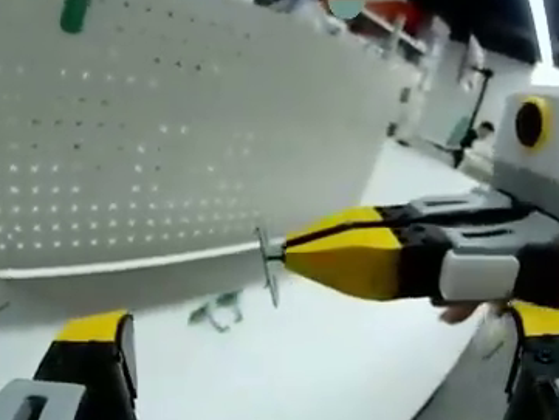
The z-distance from the camera to the spot at (181, 3) is 29.0 cm.
The camera is separated from the spot at (236, 278) by 49.6 cm.
Of the two, the spot at (500, 219) and the spot at (188, 135), the one nearest the camera is the spot at (500, 219).
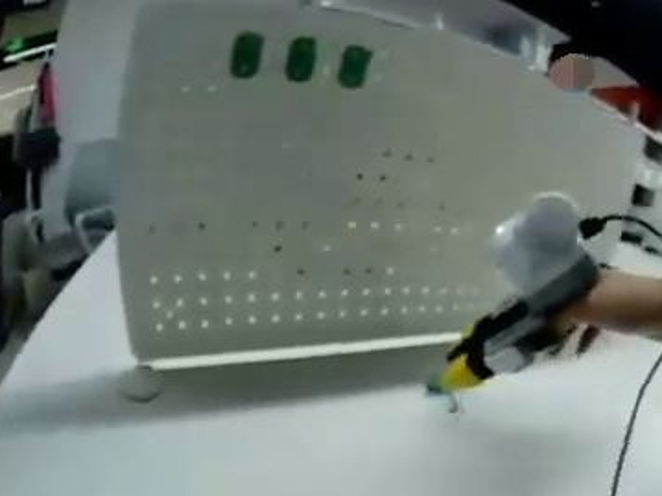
The z-distance from the camera to the spot at (423, 338) is 48.6 cm.
The camera is separated from the spot at (107, 229) by 178.9 cm.
Of the two, the spot at (212, 122) and the spot at (496, 146), the one nearest the camera is the spot at (212, 122).
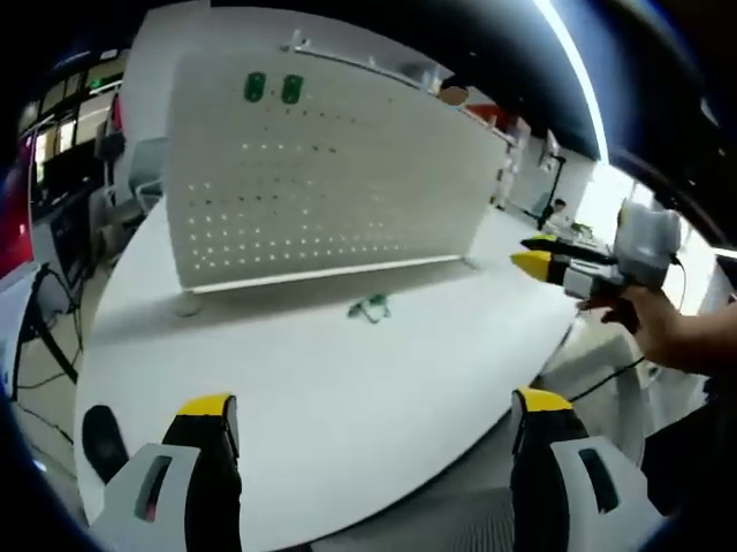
The z-distance from the camera to the spot at (402, 230) is 50.1 cm.
The camera is separated from the spot at (351, 196) by 39.3 cm.
Of the two, the spot at (346, 376) and the spot at (469, 346), the one nearest the camera is the spot at (346, 376).
